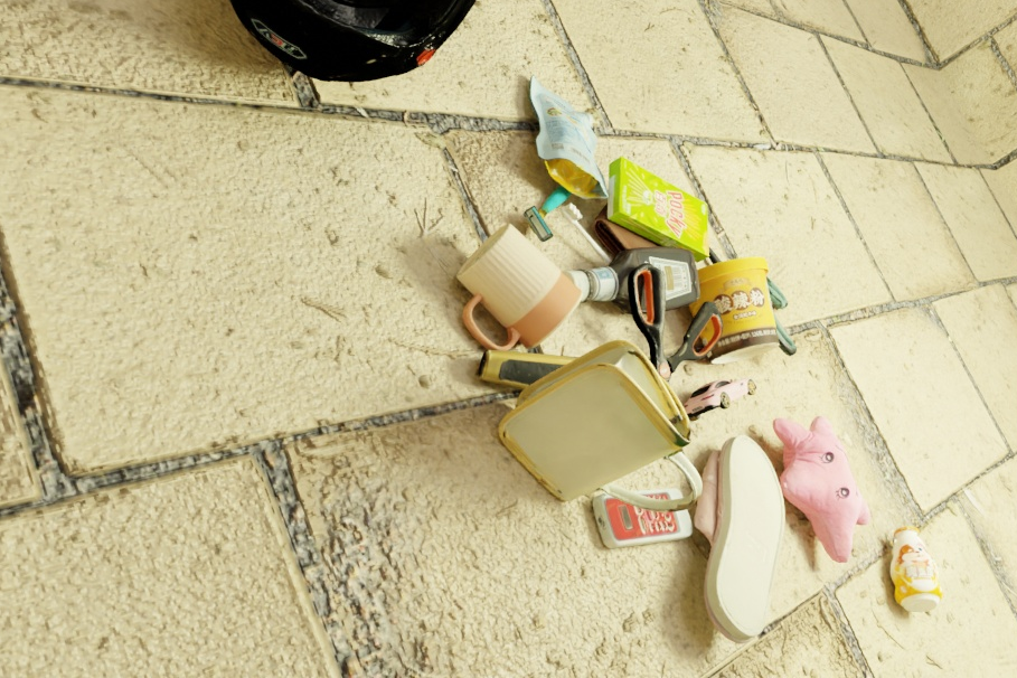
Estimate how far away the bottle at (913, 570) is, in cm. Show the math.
Opposite edges: (903, 527), (923, 612)
Real size ≈ 11.9 cm
Apparent size = √((923 − 903)² + (612 − 527)²) = 87 px
Focal length ≈ 1030 px
Depth = focal length × real size / apparent size = 1030 × 11.9 / 87 = 140.9 cm
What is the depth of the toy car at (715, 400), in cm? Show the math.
Opposite edges: (685, 409), (755, 382)
Real size ≈ 9.1 cm
Apparent size = √((755 − 685)² + (409 − 382)²) = 75 px
Depth = focal length × real size / apparent size = 1030 × 9.1 / 75 = 125.0 cm
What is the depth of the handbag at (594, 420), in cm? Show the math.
Opposite edges: (516, 460), (669, 384)
Real size ≈ 16.3 cm
Apparent size = √((669 − 516)² + (460 − 384)²) = 171 px
Depth = focal length × real size / apparent size = 1030 × 16.3 / 171 = 98.2 cm
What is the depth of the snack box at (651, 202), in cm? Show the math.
Opposite edges: (608, 182), (707, 232)
Real size ≈ 14.2 cm
Apparent size = √((707 − 608)² + (232 − 182)²) = 111 px
Depth = focal length × real size / apparent size = 1030 × 14.2 / 111 = 131.8 cm
